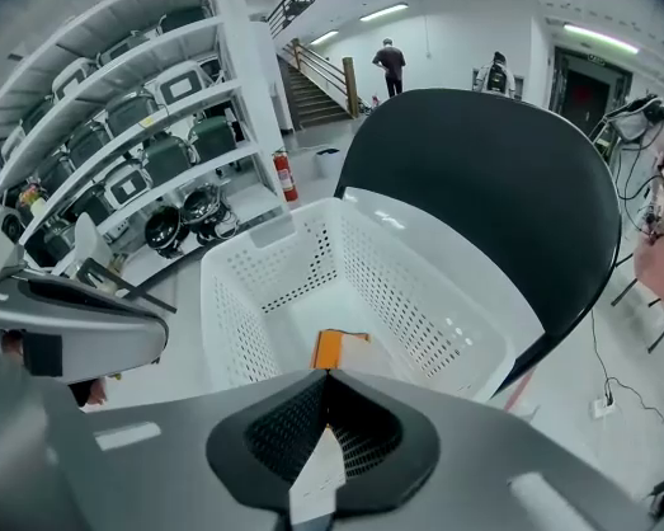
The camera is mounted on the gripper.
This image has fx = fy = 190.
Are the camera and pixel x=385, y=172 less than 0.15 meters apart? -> no
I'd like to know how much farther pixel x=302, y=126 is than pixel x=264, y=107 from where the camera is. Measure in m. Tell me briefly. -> 1.97 meters more distance.
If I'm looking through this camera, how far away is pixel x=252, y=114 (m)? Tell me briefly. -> Depth: 1.22 meters.
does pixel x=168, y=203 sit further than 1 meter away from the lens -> yes
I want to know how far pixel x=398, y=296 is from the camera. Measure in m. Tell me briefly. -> Estimated at 0.28 meters.
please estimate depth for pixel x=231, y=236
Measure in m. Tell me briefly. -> 1.31 meters, roughly.
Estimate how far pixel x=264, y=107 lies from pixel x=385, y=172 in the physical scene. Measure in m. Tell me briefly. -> Around 1.56 meters, point to point.
